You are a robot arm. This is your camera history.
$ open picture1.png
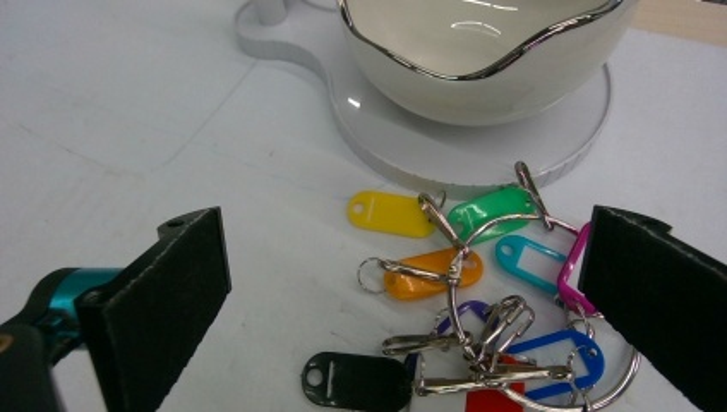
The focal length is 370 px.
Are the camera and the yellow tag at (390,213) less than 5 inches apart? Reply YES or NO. NO
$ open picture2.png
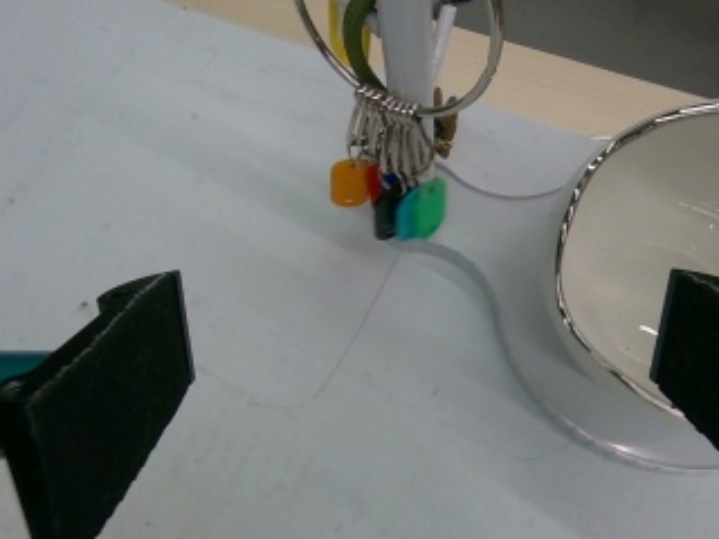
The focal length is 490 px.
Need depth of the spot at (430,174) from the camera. 10.2 inches
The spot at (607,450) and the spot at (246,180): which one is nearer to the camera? the spot at (607,450)
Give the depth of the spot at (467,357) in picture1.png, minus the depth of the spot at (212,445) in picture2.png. -4.7 inches
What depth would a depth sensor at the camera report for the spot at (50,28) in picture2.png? 17.0 inches
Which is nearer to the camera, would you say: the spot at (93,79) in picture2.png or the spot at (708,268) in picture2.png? the spot at (708,268) in picture2.png
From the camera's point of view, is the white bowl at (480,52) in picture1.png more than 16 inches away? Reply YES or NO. NO
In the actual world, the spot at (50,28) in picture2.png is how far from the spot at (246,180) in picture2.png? 10.4 inches
